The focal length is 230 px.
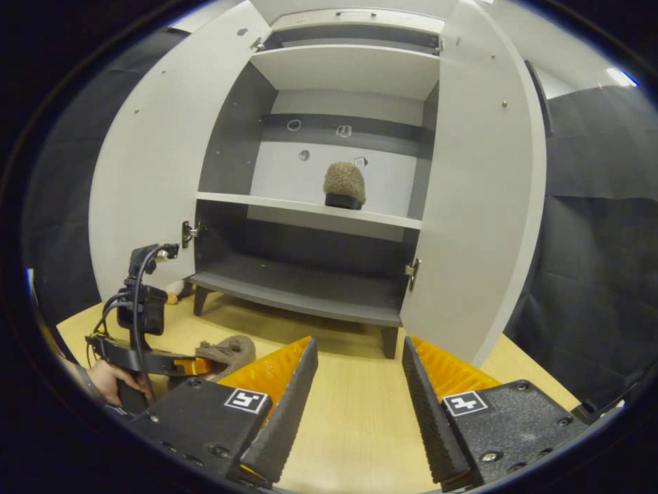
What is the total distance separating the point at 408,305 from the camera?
35.3cm

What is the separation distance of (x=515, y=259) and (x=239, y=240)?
2.259 ft

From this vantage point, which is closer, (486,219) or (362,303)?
(486,219)

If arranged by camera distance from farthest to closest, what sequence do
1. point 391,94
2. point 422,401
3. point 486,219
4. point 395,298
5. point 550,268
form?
point 550,268, point 391,94, point 395,298, point 486,219, point 422,401

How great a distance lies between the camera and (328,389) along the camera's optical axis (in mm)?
323

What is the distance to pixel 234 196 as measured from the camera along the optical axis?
40.7cm

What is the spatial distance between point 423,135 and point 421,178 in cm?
17.3

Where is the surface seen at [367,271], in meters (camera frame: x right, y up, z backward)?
(0.114, -0.081, -0.658)

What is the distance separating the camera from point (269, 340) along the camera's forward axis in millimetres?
450

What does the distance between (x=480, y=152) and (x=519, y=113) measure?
76 mm

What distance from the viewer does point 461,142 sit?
0.718 feet

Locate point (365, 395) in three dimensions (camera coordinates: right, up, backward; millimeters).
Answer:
(51, -290, -310)

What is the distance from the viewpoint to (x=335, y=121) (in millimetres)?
600

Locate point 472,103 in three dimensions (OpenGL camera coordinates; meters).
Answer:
(0.163, 0.200, -0.178)

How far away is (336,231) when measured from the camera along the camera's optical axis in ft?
2.14

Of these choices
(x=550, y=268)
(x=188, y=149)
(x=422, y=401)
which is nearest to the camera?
(x=422, y=401)

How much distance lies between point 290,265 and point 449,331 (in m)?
0.50

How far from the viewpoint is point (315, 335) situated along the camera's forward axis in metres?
0.49

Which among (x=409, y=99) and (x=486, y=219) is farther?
(x=409, y=99)

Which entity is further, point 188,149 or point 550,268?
point 550,268

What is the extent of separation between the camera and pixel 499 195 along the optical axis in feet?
0.46

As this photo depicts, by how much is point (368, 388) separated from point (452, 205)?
36.6 cm

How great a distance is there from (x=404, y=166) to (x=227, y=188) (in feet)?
1.64
